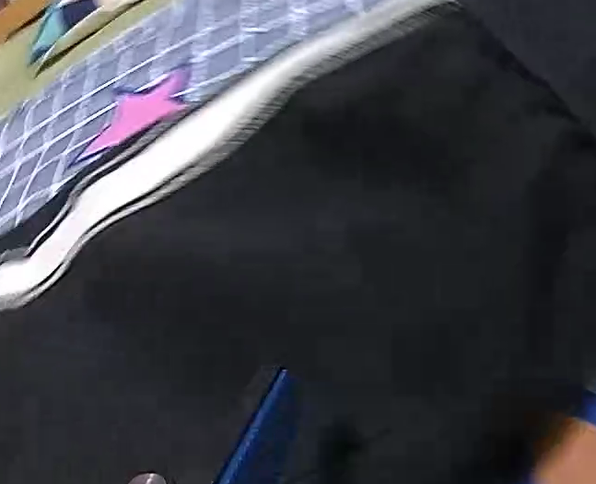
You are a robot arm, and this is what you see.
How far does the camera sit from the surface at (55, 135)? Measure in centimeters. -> 48.5 cm.
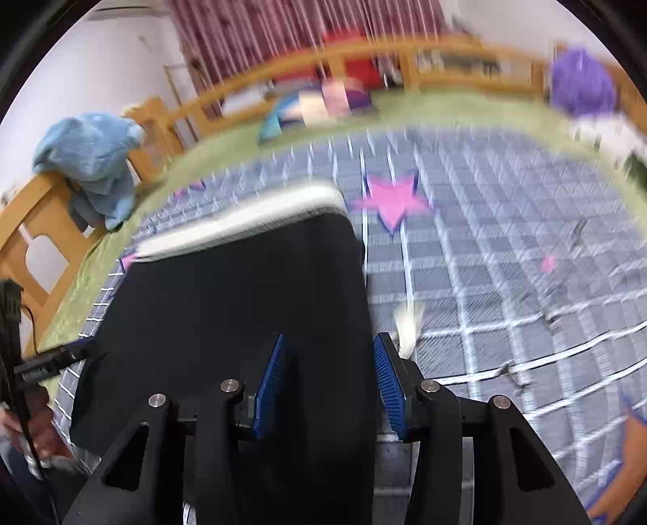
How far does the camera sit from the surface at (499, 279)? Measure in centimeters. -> 19.1 cm.
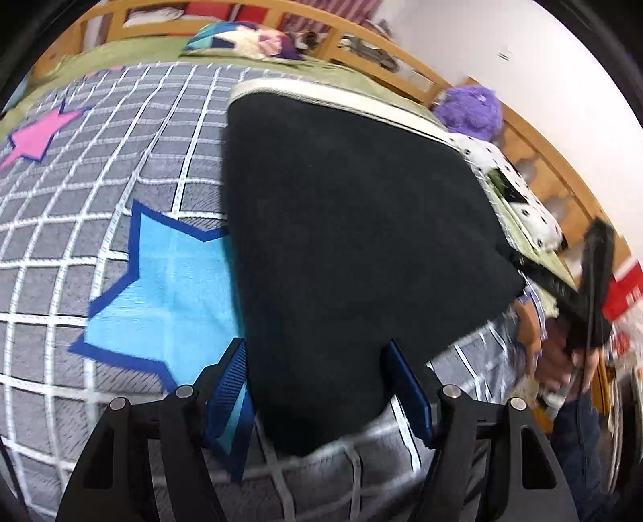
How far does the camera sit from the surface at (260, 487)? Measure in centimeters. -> 8.4 cm.
